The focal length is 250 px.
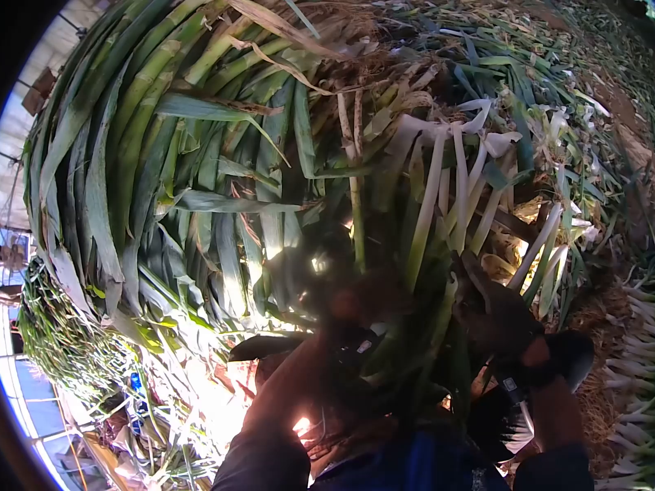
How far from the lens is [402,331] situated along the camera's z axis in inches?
15.23

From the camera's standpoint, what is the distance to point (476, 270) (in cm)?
30.6

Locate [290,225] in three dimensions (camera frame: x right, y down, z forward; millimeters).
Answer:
(-71, -39, 471)

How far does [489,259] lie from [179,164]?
2.603ft

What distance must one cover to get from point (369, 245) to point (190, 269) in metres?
0.364

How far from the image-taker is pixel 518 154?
17.10 inches

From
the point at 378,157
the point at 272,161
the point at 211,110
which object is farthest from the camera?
the point at 378,157

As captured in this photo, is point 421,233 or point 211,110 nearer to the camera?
point 211,110

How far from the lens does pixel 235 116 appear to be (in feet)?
1.017

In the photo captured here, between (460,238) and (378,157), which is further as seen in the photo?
(378,157)

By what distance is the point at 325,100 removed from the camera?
518 mm

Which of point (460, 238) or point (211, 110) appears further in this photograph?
point (460, 238)

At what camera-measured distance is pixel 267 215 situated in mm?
435

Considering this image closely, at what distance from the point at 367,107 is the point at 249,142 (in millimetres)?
294

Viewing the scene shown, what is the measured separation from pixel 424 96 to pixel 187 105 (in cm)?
51.1

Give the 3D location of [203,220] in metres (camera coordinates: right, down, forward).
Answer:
(-0.200, -0.039, 0.366)

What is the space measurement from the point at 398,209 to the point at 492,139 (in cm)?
26.8

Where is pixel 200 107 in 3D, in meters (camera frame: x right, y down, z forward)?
(-0.185, -0.191, 0.281)

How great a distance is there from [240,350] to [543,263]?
2.050 feet

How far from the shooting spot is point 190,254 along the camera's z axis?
37.7 cm

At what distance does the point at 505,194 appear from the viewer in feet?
1.634

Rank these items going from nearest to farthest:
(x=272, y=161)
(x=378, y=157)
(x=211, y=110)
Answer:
1. (x=211, y=110)
2. (x=272, y=161)
3. (x=378, y=157)

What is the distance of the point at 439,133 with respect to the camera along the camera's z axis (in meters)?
0.471
